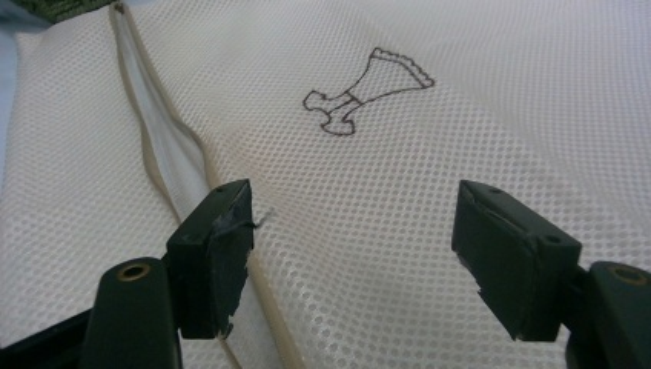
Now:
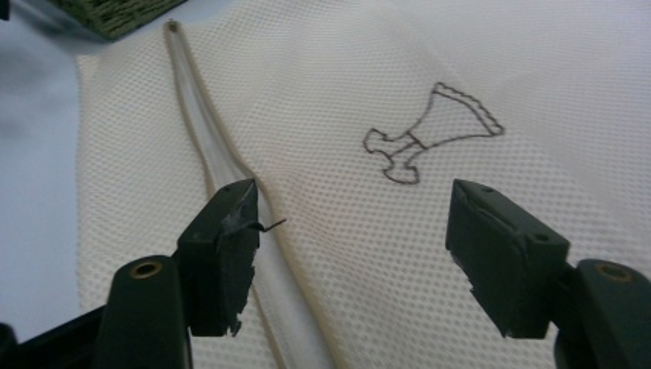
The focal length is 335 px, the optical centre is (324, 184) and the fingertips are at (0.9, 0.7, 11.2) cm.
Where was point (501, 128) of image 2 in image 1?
[432, 81]
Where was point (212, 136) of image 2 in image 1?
[154, 102]
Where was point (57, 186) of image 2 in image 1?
out of view
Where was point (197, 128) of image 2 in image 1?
[138, 96]
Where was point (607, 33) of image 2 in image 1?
[533, 7]
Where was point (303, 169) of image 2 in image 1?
[242, 126]
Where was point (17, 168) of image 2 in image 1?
out of view
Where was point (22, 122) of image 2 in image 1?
out of view
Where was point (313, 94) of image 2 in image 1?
[257, 63]
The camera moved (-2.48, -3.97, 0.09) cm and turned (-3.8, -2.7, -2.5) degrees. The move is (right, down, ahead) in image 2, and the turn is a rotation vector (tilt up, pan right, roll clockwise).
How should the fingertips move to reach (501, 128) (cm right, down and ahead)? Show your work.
Same point in image 1: (432, 81)
Lens distortion: small
With the camera's turn undone = (432, 81) rotated by (3.8, 2.7, 2.5) degrees = (458, 60)
Disparity in y = 60 - 128 = -68 px
Pixels from centre = 60 - 184 = -124 px
Depth = (focal length * move down - pixels from centre * move ahead) / disparity = (335 * (-3.97) - (-124) * 0.09) / (-68) = (-1329.95 - (-11.16)) / (-68) = -1318.79 / (-68) = 19.4 cm
Right of the camera = (x - centre x) * depth / focal length = (501 - 324) * 19.4 / 335 = 10.3 cm
Down from the camera = (y - centre y) * depth / focal length = (128 - 184) * 19.4 / 335 = -3.2 cm
Offset = (right, down, depth) - fingertips = (10.3, -3.2, 19.4) - (0.9, 0.7, 11.2) = (9.4, -3.9, 8.2) cm
Would closing now pinch that exact spot? no
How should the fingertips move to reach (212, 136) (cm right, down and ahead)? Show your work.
Same point in image 1: (154, 102)
Lens distortion: small
With the camera's turn undone = (154, 102) rotated by (3.8, 2.7, 2.5) degrees = (175, 73)
Disparity in y = 73 - 136 = -63 px
Pixels from centre = 73 - 184 = -111 px
Depth = (focal length * move down - pixels from centre * move ahead) / disparity = (335 * (-3.97) - (-111) * 0.09) / (-63) = (-1329.95 - (-9.99)) / (-63) = -1319.96 / (-63) = 21.0 cm
Right of the camera = (x - centre x) * depth / focal length = (212 - 324) * 21.0 / 335 = -7.0 cm
Down from the camera = (y - centre y) * depth / focal length = (136 - 184) * 21.0 / 335 = -3.0 cm
Offset = (right, down, depth) - fingertips = (-7.0, -3.0, 21.0) - (0.9, 0.7, 11.2) = (-7.9, -3.7, 9.8) cm
Would closing now pinch that exact spot? no
